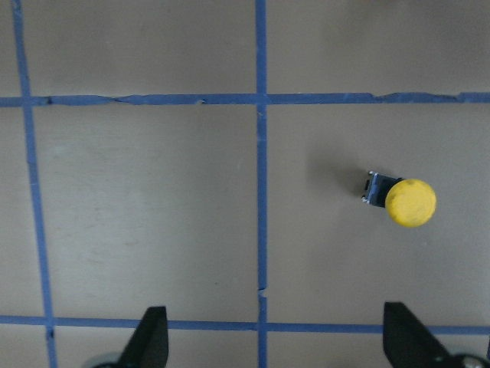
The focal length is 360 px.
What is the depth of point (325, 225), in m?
0.36
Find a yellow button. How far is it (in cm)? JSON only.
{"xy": [410, 201], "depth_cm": 28.0}
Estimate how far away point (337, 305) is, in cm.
37.7
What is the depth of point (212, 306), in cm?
38.6
